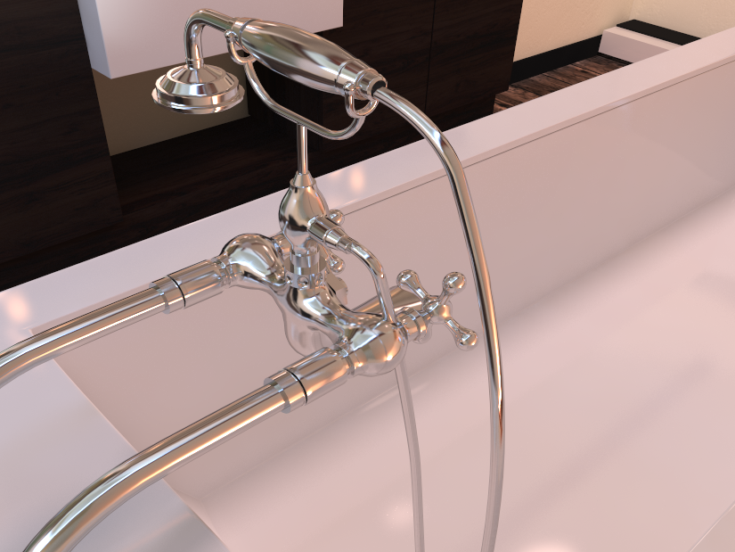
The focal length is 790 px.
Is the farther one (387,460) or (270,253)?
(387,460)

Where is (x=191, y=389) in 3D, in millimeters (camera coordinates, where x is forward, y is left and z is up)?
(1053, 234, -150)

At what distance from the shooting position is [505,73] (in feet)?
8.75

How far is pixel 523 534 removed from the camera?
1.10 meters

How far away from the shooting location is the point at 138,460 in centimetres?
50

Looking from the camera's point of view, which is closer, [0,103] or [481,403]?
[481,403]

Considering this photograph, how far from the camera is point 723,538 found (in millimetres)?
646

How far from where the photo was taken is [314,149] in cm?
228

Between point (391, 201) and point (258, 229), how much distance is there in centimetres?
22

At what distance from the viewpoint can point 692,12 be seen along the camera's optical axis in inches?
139

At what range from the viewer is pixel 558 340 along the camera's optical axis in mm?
1446

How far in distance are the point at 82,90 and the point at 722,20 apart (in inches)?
113

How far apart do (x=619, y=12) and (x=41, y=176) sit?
289 cm

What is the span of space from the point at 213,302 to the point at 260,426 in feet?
0.85

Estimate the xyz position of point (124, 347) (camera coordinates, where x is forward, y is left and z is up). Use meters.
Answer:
(0.94, 0.29, -0.08)

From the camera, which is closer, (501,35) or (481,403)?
(481,403)

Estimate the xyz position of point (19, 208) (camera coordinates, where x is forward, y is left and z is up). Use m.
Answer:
(1.72, 0.75, 0.14)

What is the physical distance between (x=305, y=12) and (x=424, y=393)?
1.02 meters

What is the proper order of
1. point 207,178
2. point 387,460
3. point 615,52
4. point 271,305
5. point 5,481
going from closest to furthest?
point 5,481
point 271,305
point 387,460
point 207,178
point 615,52

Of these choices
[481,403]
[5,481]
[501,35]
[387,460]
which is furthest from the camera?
[501,35]

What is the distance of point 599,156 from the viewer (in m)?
1.49

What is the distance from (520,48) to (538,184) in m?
2.09

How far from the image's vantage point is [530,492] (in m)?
1.16
